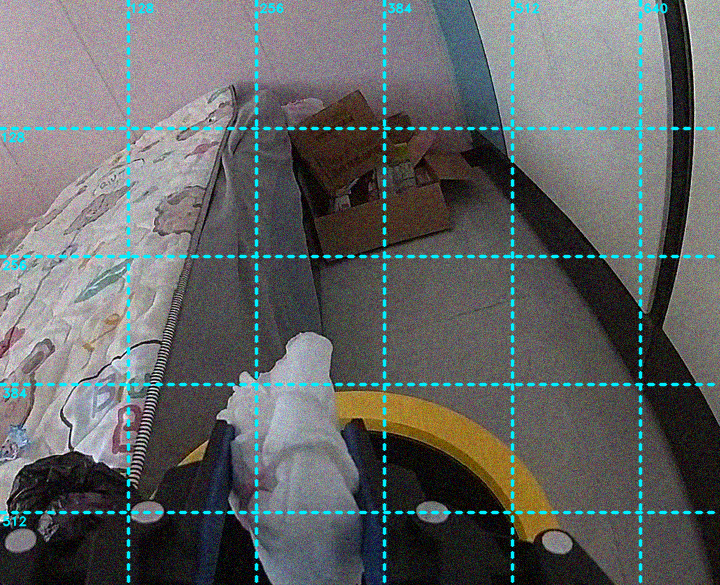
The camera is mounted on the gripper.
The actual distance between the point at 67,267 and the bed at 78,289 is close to 19 centimetres.
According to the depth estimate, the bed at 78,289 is 52 centimetres from the camera.
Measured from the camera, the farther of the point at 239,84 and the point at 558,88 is the point at 239,84.
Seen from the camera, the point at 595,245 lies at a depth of 82 centimetres.
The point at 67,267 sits 65 centimetres from the camera.
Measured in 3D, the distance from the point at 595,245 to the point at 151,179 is 100 centimetres.
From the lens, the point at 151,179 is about 87 centimetres away.
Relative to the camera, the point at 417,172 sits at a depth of 153 centimetres.
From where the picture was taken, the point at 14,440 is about 30 centimetres away.
